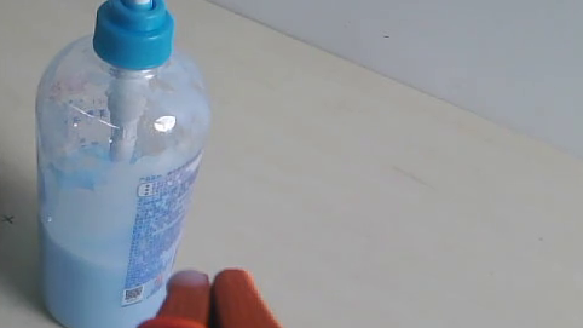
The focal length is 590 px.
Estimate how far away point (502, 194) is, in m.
0.536
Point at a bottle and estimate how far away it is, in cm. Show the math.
Location: (123, 114)
Edges: (36, 109), (208, 109)
Span in pixels = 208 - 36 = 172 px
Real span: about 8.1 cm
Distance = focal length * real span / span in pixels = 590 * 8.1 / 172 = 27.8 cm
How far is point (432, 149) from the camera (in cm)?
56.5
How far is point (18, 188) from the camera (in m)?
0.448
